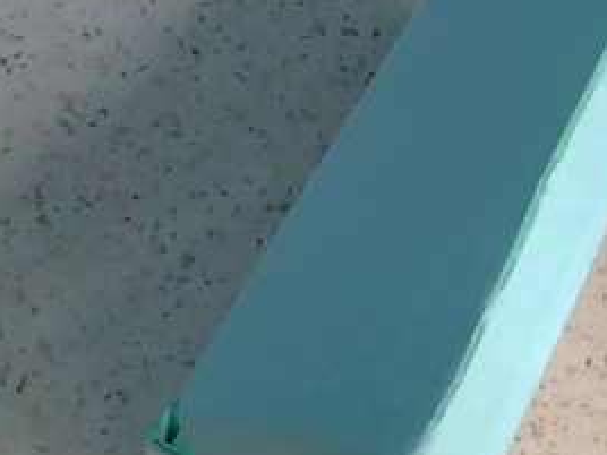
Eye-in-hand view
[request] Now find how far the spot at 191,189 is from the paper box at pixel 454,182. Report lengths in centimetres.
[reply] 13.7
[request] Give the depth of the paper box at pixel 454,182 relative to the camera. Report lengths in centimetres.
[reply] 9.8
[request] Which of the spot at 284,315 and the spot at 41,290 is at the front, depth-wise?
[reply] spot at 284,315
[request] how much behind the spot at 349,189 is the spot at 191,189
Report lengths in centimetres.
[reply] 12.7
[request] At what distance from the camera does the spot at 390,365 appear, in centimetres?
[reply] 8.6
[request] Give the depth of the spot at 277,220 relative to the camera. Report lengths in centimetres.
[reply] 22.9
